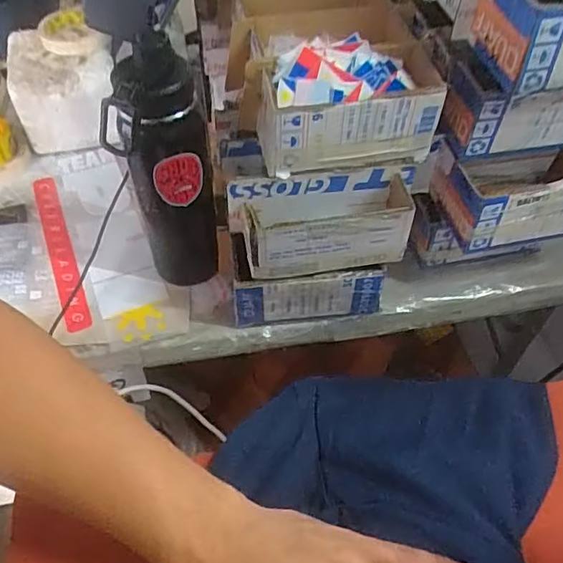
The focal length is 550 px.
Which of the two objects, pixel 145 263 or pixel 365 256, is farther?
pixel 145 263

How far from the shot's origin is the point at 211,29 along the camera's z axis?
2.308 feet

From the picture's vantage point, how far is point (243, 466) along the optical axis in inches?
14.67

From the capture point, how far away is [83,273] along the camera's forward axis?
2.093ft

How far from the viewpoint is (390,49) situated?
0.507 metres

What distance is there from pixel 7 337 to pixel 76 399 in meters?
0.051

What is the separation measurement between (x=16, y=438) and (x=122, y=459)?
0.056 m

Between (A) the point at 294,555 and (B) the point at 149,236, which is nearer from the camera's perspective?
(A) the point at 294,555

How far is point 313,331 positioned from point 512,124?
289 mm

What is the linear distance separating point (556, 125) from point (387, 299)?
0.242 m

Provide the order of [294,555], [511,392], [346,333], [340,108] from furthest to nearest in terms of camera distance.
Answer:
[346,333], [340,108], [511,392], [294,555]

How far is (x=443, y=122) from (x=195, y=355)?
35.9cm

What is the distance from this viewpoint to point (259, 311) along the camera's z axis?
1.867ft

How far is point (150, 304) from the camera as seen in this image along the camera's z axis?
0.613m

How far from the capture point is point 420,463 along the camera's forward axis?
1.139 ft

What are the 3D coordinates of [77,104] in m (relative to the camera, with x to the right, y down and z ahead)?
(-0.272, -0.235, 0.729)

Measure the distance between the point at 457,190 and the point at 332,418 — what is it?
27.5 cm

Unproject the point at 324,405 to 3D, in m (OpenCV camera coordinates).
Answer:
(0.031, 0.089, 0.392)

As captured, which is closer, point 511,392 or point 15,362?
point 15,362

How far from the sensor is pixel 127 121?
1.538 ft

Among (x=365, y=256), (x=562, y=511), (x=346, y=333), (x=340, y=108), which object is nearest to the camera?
(x=562, y=511)

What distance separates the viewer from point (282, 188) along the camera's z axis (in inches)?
20.55

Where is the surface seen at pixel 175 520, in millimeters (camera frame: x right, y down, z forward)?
(-57, 128, 293)
